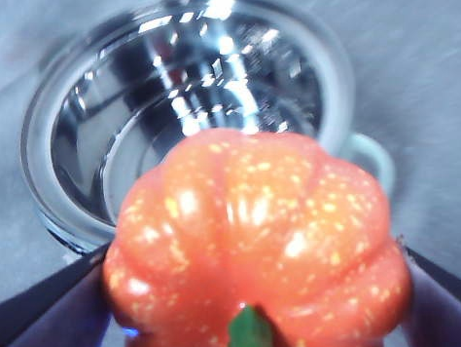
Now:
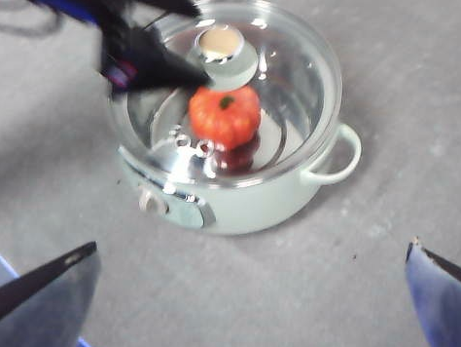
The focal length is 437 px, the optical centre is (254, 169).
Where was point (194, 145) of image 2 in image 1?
hidden
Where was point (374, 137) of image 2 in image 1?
[406, 150]
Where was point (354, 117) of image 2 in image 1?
[375, 125]
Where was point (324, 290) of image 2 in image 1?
out of view
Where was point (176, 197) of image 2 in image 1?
hidden
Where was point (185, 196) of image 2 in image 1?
hidden
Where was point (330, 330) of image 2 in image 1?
out of view
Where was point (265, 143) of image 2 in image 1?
hidden
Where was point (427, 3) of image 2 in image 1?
out of view
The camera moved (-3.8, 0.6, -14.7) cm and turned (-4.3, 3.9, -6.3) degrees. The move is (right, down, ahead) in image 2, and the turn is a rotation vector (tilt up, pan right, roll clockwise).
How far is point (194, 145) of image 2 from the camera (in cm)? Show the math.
Match in image 1: hidden, so can't triangulate
Depth ≈ 51.5 cm
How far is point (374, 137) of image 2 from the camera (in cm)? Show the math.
Match in image 1: (406, 150)
Lens distortion: small
Without the rotation = (406, 150) rotated by (4.3, -3.9, 6.3) degrees = (377, 133)
Disparity in y = 133 - 137 = -4 px, too small to triangulate
Depth ≈ 57.2 cm
